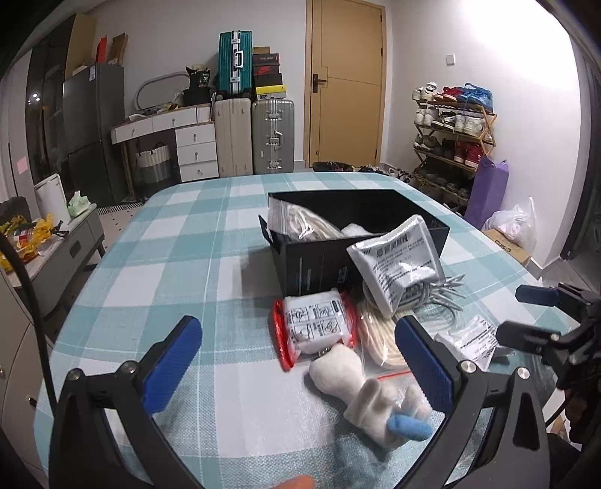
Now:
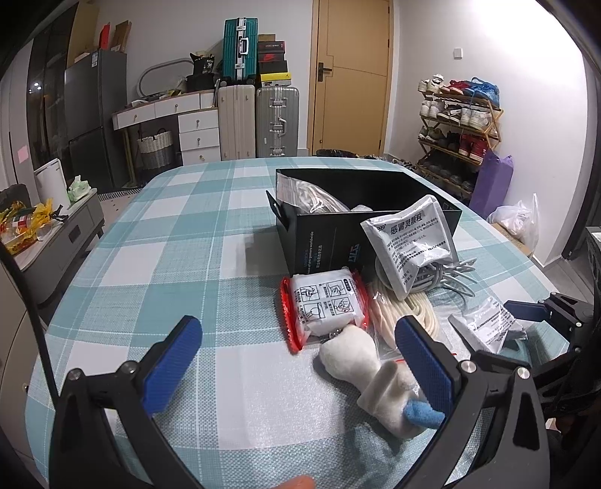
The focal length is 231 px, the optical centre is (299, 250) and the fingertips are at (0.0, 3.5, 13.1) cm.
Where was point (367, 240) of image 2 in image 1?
[353, 264]
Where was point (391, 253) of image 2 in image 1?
[377, 275]
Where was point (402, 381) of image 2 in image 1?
[384, 396]
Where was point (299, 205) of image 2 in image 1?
[288, 232]
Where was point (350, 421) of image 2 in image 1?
[338, 432]
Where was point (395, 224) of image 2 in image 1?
[380, 247]
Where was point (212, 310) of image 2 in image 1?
[211, 330]
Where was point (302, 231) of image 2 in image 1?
[291, 258]
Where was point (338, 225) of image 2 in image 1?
[325, 251]
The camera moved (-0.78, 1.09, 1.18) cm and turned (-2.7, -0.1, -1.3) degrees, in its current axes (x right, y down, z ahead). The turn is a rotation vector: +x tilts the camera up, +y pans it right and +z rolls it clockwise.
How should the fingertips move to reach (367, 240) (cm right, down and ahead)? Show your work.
Same point in image 1: (353, 264)
Lens distortion: too large to triangulate
Estimated depth ≈ 18.8 cm
Right of the camera ≈ 5.7 cm
Down from the camera ≈ -0.8 cm
From the fingertips = (right, down, depth) − fingertips = (5.7, -0.8, 18.8) − (0.0, 3.5, 13.1) = (5.7, -4.3, 5.7) cm
Would closing now pinch that exact spot? no
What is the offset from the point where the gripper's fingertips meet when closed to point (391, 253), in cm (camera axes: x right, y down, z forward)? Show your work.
Same point in image 1: (377, 275)
Lens distortion: too large to triangulate
Estimated depth ≈ 16.6 cm
Right of the camera ≈ 7.0 cm
Down from the camera ≈ 0.2 cm
From the fingertips = (right, down, depth) − fingertips = (7.0, 0.2, 16.6) − (0.0, 3.5, 13.1) = (7.0, -3.3, 3.5) cm
Would closing now pinch that exact spot? no
